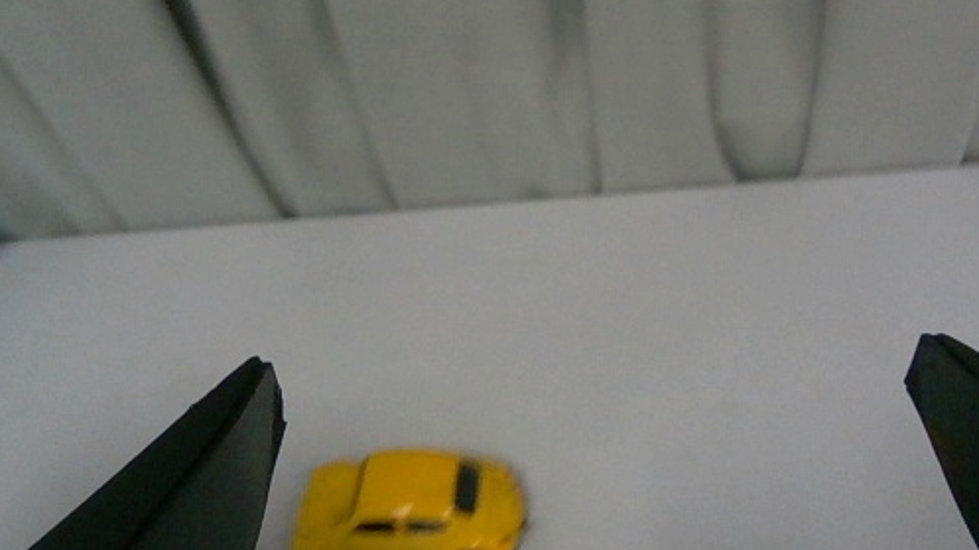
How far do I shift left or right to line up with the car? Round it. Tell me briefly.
5 cm left.
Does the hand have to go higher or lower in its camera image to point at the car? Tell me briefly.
Camera frame says down.
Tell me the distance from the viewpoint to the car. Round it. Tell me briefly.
About 32 cm.
